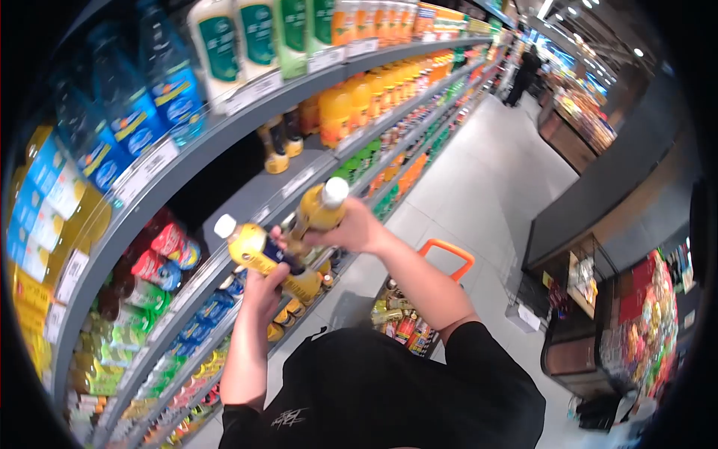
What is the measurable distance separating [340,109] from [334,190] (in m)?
0.343

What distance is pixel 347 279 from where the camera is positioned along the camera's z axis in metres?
1.634

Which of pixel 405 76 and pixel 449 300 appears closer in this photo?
pixel 449 300

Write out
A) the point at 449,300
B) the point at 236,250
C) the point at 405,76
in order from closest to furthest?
the point at 236,250, the point at 449,300, the point at 405,76

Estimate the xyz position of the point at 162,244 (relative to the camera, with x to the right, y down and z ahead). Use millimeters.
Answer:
(-318, 24, 278)

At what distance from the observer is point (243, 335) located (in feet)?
1.112

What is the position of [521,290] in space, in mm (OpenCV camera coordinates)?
(1584, 577, 1708)

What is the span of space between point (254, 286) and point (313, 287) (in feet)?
0.364

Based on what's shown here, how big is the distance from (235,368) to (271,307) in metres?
0.150

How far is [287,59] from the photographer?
27.8cm

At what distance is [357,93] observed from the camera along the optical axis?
52.6cm

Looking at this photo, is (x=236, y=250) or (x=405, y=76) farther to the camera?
(x=405, y=76)

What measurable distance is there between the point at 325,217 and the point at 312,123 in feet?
1.415

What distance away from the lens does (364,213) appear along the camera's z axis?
0.369m

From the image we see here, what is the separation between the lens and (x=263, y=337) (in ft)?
1.208

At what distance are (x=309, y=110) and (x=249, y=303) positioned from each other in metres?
0.521

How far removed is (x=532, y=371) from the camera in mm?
1447

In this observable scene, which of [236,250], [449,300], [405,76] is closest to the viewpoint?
[236,250]

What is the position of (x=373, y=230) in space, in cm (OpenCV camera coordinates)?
(2.8, 0.0, 35.8)

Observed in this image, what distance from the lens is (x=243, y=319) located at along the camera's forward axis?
34.4cm

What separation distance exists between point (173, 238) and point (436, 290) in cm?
47.1

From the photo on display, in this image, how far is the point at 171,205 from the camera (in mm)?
339
